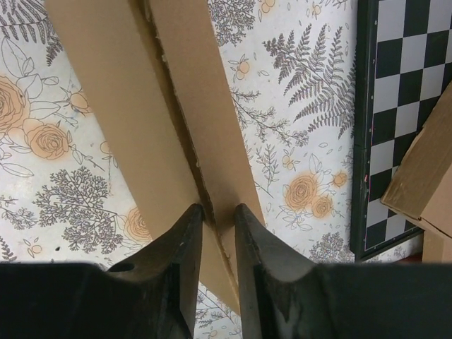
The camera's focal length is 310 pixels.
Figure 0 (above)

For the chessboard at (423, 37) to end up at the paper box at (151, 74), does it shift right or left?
left
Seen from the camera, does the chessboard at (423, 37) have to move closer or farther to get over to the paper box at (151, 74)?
closer
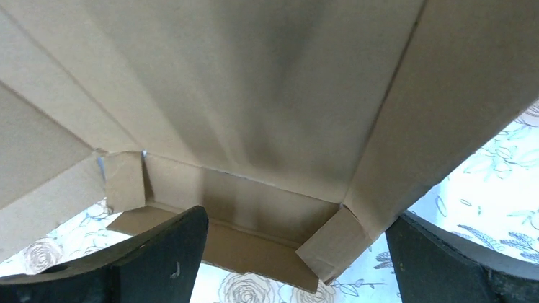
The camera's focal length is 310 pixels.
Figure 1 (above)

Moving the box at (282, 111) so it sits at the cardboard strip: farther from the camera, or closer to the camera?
farther
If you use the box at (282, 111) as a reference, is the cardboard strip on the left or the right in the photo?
left
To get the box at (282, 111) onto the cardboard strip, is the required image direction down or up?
down
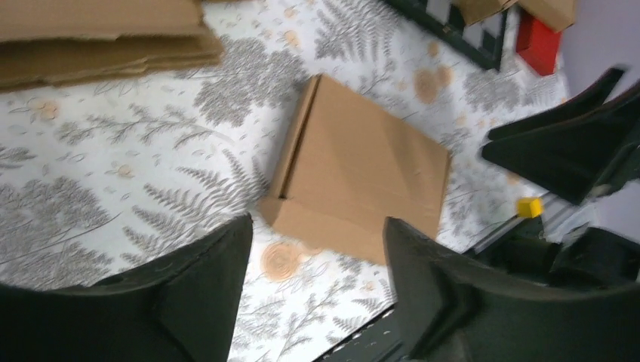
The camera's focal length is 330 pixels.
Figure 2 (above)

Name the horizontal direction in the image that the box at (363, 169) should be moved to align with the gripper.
left
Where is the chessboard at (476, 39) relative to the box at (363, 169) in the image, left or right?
right
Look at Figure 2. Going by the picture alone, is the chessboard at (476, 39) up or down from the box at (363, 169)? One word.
up
